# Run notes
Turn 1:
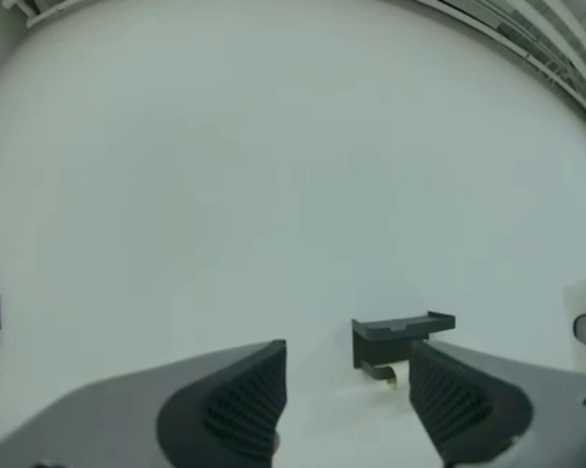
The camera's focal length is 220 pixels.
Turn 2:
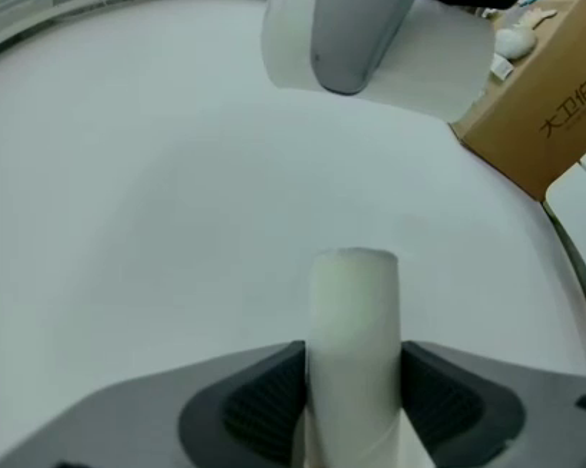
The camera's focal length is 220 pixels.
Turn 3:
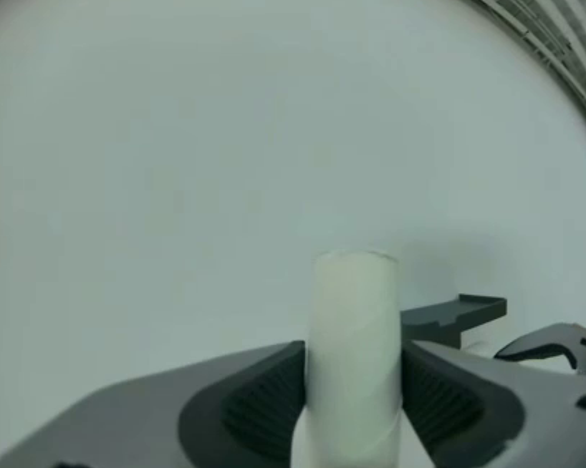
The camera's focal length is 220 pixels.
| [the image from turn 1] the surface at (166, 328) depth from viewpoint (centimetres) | 37 |
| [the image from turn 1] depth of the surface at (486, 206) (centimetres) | 41 |
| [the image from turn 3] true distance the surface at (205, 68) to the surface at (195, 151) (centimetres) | 15 |
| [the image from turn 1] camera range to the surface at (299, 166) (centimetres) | 43 |
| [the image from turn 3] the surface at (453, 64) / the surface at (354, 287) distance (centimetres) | 60 |
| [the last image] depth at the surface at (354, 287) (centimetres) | 10 |
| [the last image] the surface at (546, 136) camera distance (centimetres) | 37 |
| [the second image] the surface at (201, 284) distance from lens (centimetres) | 18 |
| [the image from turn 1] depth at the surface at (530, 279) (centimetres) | 38 |
